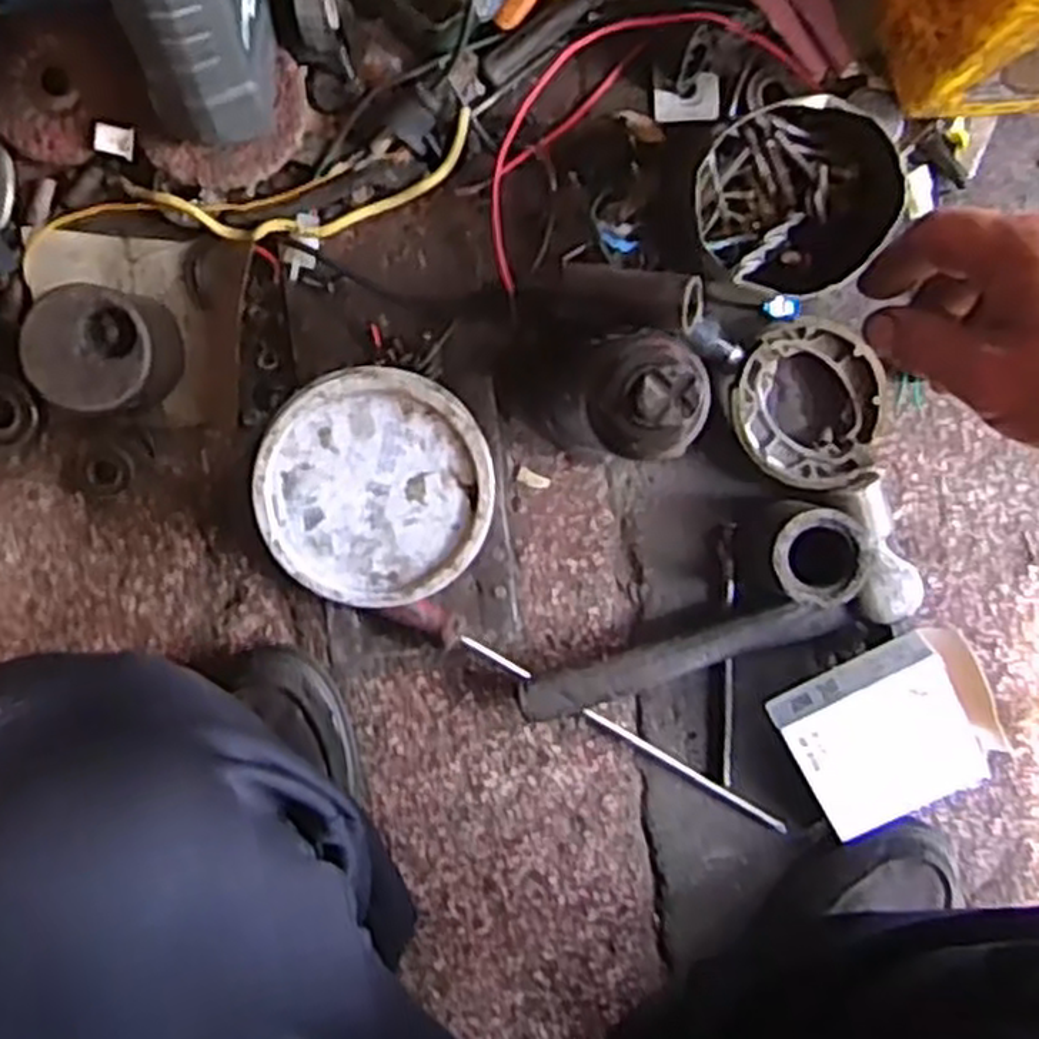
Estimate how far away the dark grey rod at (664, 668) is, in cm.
63.4
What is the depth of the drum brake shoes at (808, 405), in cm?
62.6
